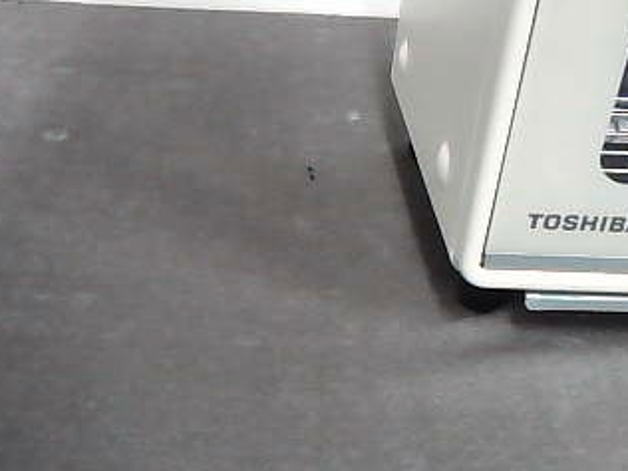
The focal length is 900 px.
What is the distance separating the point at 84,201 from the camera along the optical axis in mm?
446

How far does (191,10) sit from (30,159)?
0.28 metres

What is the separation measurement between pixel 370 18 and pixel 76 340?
1.513 ft

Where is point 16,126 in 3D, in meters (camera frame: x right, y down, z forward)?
(-0.173, -0.064, 0.520)

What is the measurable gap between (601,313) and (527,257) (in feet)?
0.21

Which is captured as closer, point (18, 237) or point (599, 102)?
point (599, 102)

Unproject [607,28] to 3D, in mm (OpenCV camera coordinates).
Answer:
(93, -66, 300)

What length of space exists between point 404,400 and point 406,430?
1.6cm

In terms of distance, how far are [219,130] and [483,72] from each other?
239mm

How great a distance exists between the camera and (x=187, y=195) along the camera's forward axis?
1.506 ft

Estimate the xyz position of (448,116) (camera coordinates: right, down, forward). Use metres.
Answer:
(0.054, -0.048, 0.373)

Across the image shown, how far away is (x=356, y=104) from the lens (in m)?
0.58

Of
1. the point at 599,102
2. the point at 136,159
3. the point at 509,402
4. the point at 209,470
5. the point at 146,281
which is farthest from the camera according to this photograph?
the point at 136,159

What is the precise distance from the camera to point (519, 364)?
35.4cm

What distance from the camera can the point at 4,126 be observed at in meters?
0.52

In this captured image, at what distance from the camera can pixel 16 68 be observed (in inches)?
23.44

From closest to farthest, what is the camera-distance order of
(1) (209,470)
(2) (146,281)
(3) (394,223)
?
(1) (209,470) → (2) (146,281) → (3) (394,223)

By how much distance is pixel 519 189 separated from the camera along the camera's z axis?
0.33 m

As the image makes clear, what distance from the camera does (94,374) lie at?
0.33 metres

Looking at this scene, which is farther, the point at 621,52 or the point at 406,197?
the point at 406,197

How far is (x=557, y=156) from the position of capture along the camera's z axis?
1.062 ft

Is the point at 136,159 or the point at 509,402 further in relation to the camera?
the point at 136,159

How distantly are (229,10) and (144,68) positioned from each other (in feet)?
0.47
